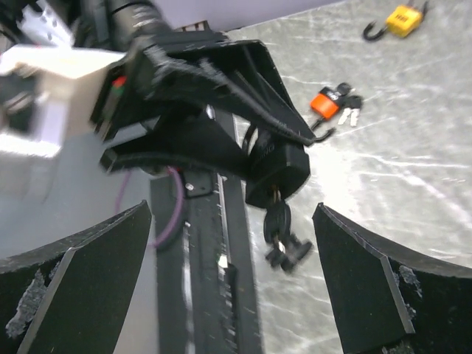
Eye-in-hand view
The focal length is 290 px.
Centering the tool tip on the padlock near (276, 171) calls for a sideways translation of three centimetres right.
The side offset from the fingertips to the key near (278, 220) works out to three centimetres right.
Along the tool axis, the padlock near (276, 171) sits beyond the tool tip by four centimetres.
